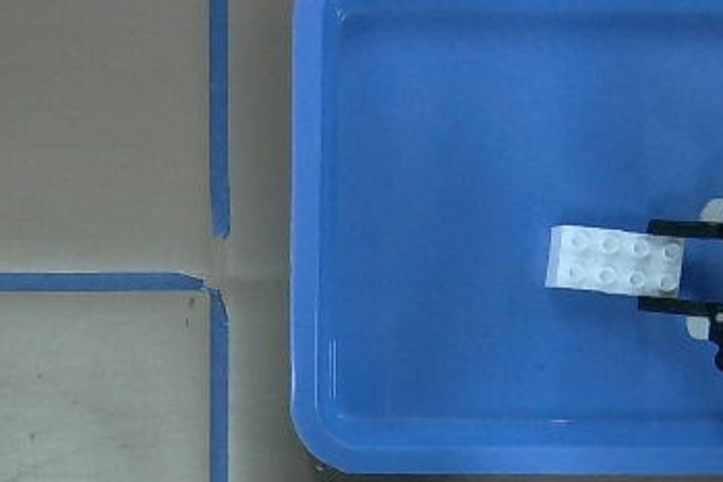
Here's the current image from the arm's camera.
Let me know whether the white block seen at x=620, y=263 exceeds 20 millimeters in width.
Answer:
Yes
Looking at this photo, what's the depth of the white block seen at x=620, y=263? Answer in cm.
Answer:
Roughly 49.3 centimeters
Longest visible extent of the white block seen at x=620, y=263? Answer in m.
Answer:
Roughly 0.067 meters
